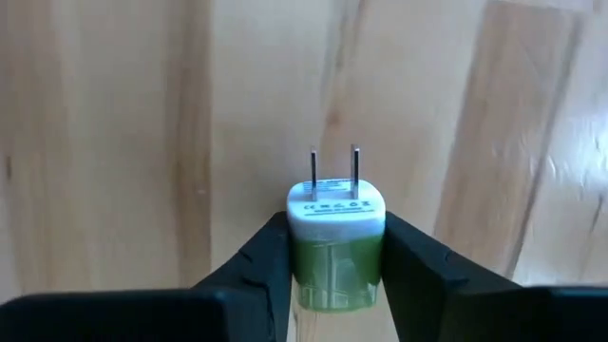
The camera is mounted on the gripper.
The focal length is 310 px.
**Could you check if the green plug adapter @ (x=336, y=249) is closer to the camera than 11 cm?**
yes

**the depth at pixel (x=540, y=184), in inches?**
It's roughly 5.0 in from the lens.

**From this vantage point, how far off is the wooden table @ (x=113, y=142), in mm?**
The wooden table @ (x=113, y=142) sits about 101 mm away.

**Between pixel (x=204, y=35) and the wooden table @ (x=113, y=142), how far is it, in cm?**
Around 4.6 cm.

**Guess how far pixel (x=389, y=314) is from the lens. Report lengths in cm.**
Roughly 13.8 cm.

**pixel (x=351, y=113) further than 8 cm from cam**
yes

